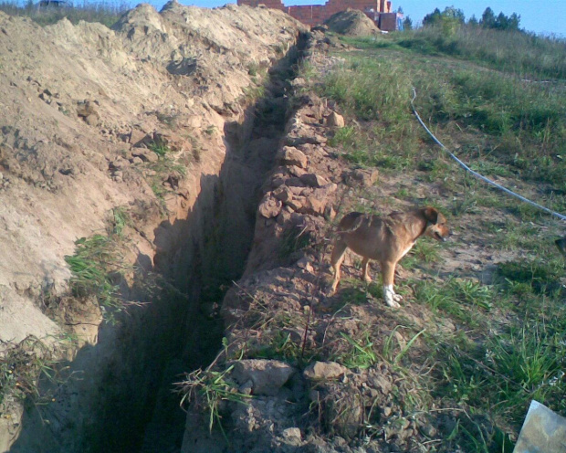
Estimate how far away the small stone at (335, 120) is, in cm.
886.3
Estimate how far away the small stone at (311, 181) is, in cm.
653.9
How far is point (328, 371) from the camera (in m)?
3.588
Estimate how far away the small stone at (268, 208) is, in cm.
605.9
